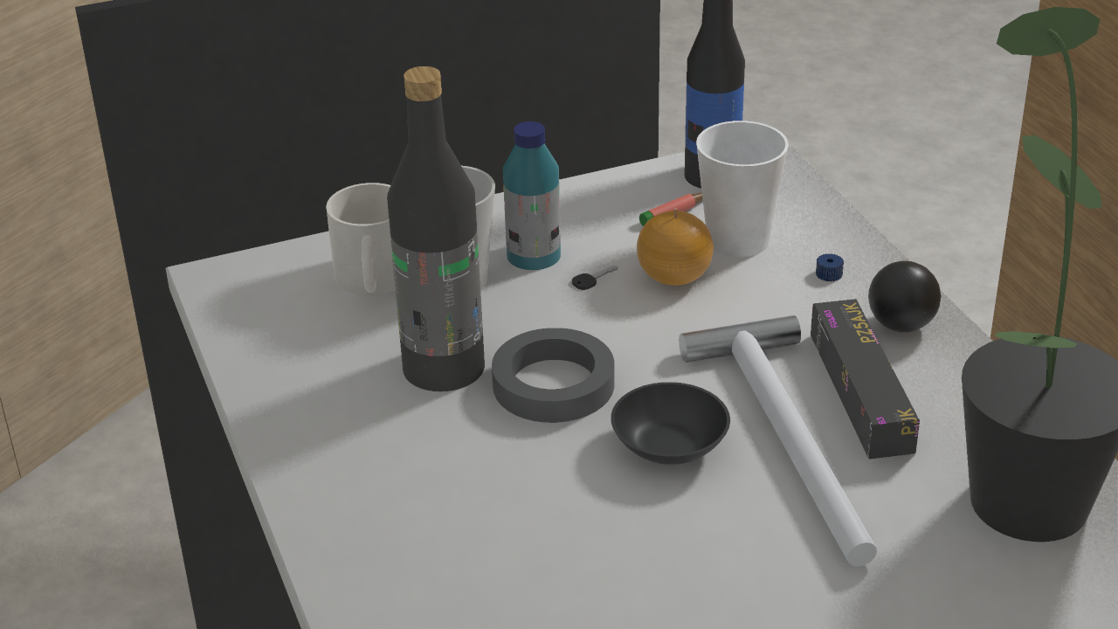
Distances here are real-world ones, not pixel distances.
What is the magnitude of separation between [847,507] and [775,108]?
8.552ft

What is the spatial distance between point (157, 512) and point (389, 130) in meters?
0.98

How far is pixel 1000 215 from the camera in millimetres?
3545

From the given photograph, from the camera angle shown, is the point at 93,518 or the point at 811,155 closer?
the point at 93,518

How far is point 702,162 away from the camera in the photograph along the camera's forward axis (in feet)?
5.62

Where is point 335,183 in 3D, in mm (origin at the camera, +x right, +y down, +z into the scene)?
(-279, -163, 2187)

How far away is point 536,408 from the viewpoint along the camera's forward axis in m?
1.54

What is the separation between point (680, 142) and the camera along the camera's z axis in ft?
12.52

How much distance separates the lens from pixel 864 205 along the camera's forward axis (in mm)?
3586

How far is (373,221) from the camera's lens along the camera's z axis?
5.773 ft

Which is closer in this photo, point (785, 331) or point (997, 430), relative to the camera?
point (997, 430)

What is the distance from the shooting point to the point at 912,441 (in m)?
1.49

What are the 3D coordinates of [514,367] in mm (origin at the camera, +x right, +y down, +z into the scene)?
(-40, 48, 1600)

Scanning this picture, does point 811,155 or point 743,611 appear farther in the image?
point 811,155

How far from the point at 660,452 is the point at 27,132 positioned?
1556 millimetres

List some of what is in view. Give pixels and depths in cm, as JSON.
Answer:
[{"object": "cup", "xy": [741, 187], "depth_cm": 170.1}, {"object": "key", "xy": [590, 279], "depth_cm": 172.6}]

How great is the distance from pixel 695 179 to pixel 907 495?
1.722ft

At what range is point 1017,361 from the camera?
140.4 centimetres
